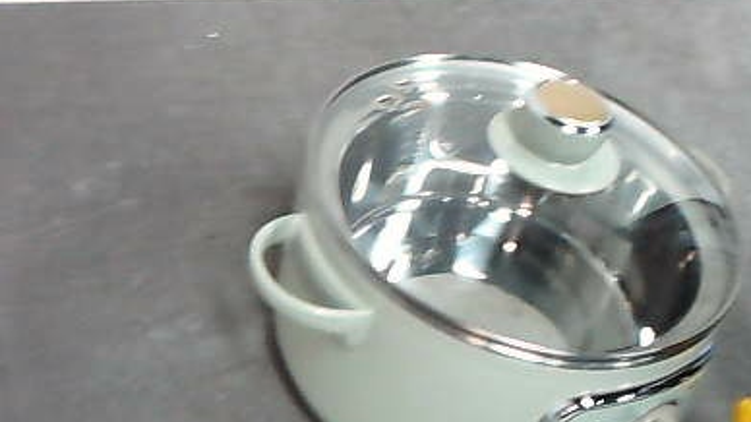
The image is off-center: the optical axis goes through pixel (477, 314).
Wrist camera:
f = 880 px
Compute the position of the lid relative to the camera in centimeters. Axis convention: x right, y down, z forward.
(3.0, -6.1, 55.9)

